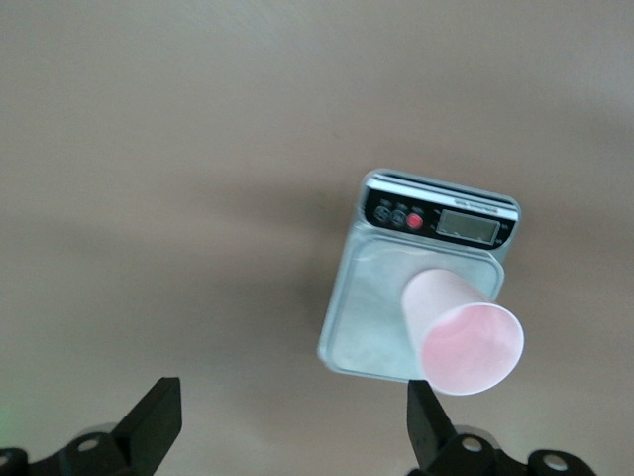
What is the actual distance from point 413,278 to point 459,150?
121 millimetres

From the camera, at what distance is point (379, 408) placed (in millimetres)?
445

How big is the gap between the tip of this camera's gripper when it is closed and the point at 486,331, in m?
0.182

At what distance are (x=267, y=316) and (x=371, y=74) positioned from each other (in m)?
0.248

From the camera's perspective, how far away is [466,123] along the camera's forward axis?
13.01 inches

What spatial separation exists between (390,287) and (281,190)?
0.436 ft

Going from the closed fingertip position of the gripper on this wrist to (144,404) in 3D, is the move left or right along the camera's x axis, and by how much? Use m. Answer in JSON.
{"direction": "left", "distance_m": 0.048}

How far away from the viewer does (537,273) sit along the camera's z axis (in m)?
0.387

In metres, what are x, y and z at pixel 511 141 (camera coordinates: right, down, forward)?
(0.169, -0.089, 0.337)

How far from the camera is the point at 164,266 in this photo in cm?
36.8

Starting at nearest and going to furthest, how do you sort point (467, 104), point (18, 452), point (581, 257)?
point (18, 452)
point (467, 104)
point (581, 257)

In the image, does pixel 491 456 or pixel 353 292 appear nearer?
pixel 491 456

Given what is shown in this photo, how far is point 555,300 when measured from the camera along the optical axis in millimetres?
399

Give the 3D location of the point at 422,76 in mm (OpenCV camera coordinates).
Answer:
(85, -137, 315)

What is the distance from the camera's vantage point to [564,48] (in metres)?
0.311

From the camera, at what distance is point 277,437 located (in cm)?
45.5

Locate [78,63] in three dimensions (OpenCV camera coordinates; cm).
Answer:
(-19.1, -14.1, 30.1)

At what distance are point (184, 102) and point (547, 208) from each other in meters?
0.341

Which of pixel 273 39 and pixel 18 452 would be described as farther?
pixel 273 39

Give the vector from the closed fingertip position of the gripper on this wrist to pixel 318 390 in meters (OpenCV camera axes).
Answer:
(0.009, 0.104, 0.267)

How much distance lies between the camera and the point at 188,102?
31.6cm

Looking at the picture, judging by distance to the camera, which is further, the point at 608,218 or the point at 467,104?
the point at 608,218

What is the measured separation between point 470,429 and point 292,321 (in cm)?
26.3

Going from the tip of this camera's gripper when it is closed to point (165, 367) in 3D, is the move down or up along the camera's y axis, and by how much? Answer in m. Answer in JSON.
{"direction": "down", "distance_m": 0.072}

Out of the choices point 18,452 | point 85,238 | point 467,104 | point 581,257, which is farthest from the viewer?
point 581,257

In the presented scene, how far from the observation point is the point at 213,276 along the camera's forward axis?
375mm

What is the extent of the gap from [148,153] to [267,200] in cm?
11.0
